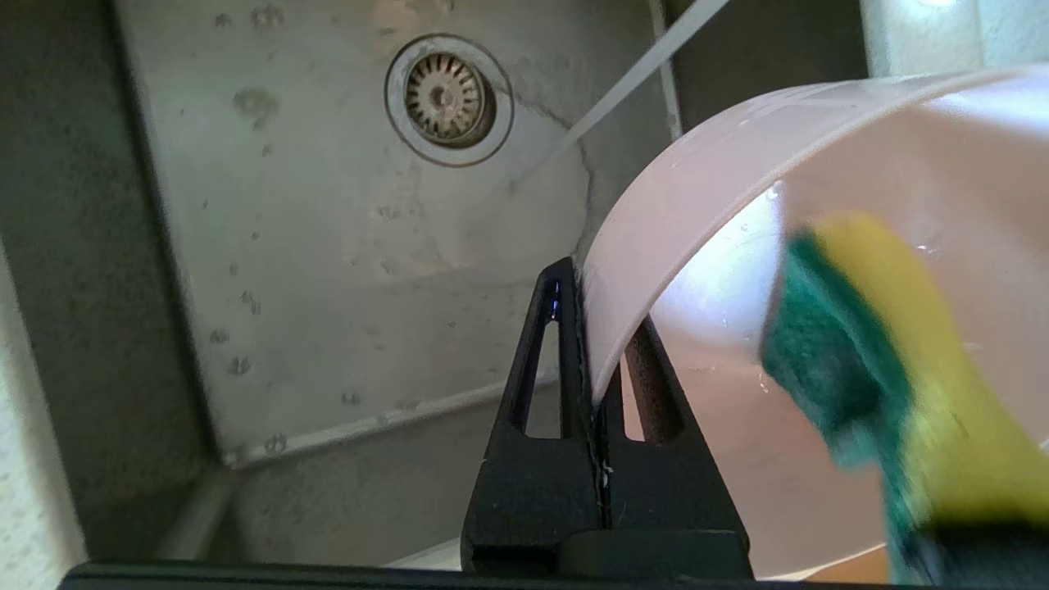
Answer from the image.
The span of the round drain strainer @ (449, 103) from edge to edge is 0.117 metres.
